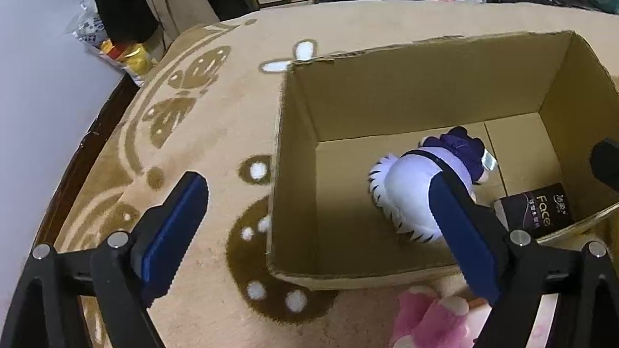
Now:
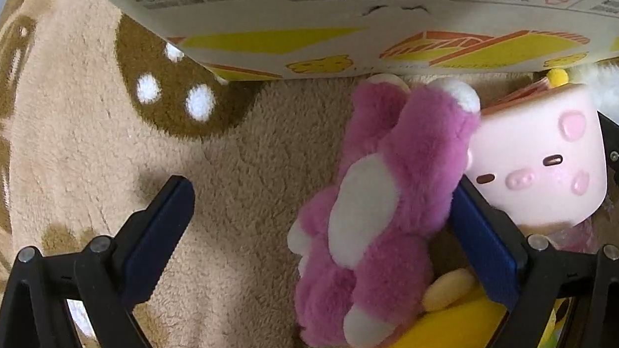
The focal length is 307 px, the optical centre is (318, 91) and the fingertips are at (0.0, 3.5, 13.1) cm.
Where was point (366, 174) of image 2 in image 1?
[404, 347]
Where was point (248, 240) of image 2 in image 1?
out of view
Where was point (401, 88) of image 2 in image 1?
[429, 295]
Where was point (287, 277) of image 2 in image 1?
out of view
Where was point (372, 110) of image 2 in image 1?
[407, 309]
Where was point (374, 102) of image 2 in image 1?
[408, 305]
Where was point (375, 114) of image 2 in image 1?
[409, 311]
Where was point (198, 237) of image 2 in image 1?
out of view
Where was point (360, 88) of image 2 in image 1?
[403, 295]
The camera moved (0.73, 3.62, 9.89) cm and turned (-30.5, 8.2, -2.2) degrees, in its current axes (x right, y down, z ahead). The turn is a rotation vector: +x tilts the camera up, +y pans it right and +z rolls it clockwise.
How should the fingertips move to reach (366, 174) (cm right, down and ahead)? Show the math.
In image 1: (404, 347)
Lens distortion: too large to triangulate
Depth by eye ≈ 9.8 cm
Right of the camera = (x - centre x) * depth / focal length = (366 - 318) * 9.8 / 307 = 1.5 cm
Down from the camera = (y - centre y) * depth / focal length = (174 - 91) * 9.8 / 307 = 2.6 cm
Offset = (right, down, depth) - fingertips = (1.5, 2.6, 9.8) - (0.0, 3.5, 13.1) = (1.5, -0.9, -3.3) cm
Would closing now pinch that exact spot? maybe
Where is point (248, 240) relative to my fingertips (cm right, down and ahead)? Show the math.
In image 1: out of view, so can't triangulate
Depth by eye ≈ 13.8 cm
Right of the camera ≈ -3.5 cm
Down from the camera ≈ 7.5 cm
Offset = (right, down, depth) - fingertips = (-3.5, 7.5, 13.8) - (0.0, 3.5, 13.1) = (-3.5, 4.0, 0.7) cm
Would closing now pinch that exact spot? no
